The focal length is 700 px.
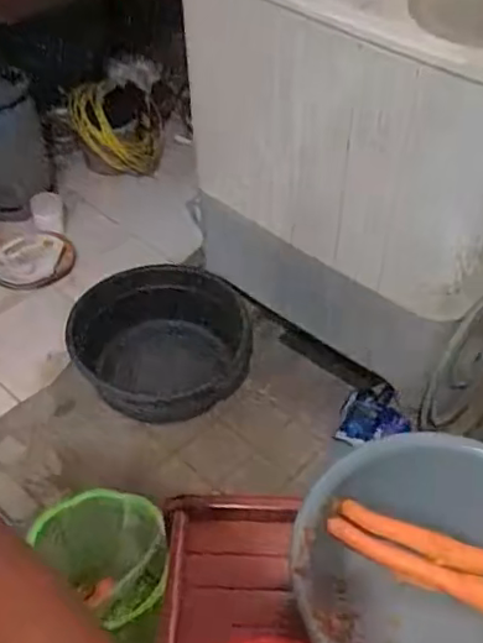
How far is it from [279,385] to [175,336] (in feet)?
0.95

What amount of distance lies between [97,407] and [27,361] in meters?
0.24

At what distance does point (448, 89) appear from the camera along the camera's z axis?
1115 millimetres

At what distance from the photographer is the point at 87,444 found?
5.314 feet

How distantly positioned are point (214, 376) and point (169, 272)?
349 millimetres

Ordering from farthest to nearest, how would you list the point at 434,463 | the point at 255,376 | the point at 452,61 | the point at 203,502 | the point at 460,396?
the point at 255,376, the point at 460,396, the point at 452,61, the point at 203,502, the point at 434,463

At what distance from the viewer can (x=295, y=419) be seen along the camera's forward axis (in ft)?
5.69

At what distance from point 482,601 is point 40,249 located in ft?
4.98

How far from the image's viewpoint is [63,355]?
1.78 m

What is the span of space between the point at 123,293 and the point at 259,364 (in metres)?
0.40

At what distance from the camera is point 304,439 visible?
1707mm

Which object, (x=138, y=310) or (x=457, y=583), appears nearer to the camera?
(x=457, y=583)

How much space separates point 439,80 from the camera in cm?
109.5

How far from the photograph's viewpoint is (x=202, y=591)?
0.81 metres

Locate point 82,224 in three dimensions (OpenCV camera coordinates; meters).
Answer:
(-0.458, -0.278, 2.073)

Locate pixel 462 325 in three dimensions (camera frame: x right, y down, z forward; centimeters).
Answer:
(49.6, 1.1, 154.5)

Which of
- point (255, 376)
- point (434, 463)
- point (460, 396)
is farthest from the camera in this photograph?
point (255, 376)

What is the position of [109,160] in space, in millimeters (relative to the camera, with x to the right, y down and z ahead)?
(-393, -481, 2152)

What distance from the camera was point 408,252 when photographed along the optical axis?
1.37 m

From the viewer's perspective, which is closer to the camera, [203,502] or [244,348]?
[203,502]

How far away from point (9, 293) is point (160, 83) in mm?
850

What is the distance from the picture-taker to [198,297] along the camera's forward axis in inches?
71.45

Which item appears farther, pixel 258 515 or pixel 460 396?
pixel 460 396
